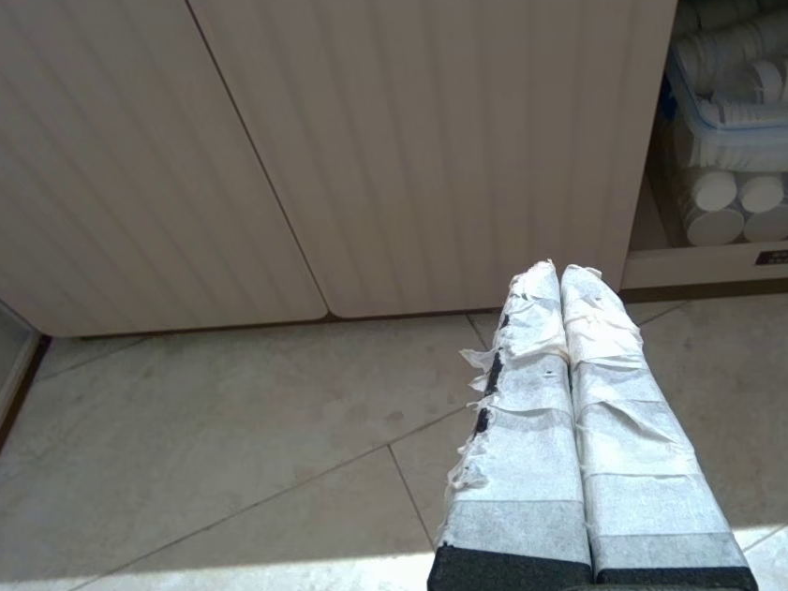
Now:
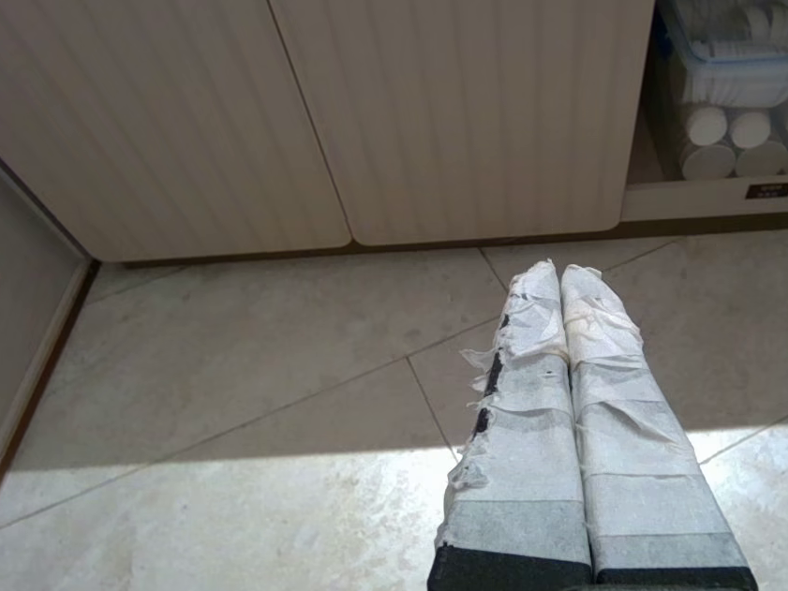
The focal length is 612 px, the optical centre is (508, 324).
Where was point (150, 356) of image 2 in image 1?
[105, 444]
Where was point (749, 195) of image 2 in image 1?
[759, 261]
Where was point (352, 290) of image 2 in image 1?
[329, 366]
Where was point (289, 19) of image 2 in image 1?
[247, 96]
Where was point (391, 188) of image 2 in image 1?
[369, 262]
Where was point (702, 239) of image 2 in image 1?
[707, 304]
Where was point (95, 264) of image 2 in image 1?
[45, 337]
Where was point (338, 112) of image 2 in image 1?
[308, 189]
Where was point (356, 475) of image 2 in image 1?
[333, 587]
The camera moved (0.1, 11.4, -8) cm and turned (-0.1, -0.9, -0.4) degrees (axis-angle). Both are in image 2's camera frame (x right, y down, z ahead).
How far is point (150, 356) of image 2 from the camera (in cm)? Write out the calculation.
Same point in image 1: (105, 444)
Lens distortion: small
Corrected for the turn = (105, 444) rotated by (0.1, 0.9, 0.4) degrees = (118, 439)
Parallax in y = 439 - 356 = 83 px
Pixels from centre = 439 - 324 = 115 px
Depth = (focal length * move down - pixels from centre * move ahead) / parallax = (612 * 11.4 - 115 * (-8)) / 83 = (6976.8 - (-920)) / 83 = 7896.8 / 83 = 95.1 cm
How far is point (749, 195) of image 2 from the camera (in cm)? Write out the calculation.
Same point in image 1: (759, 261)
Lens distortion: small
Corrected for the turn = (759, 261) rotated by (0.1, 0.9, 0.4) degrees = (771, 261)
Parallax in y = 261 - 195 = 66 px
Pixels from centre = 261 - 324 = -63 px
Depth = (focal length * move down - pixels from centre * move ahead) / parallax = (612 * 11.4 - (-63) * (-8)) / 66 = (6976.8 - 504) / 66 = 6472.8 / 66 = 98.1 cm
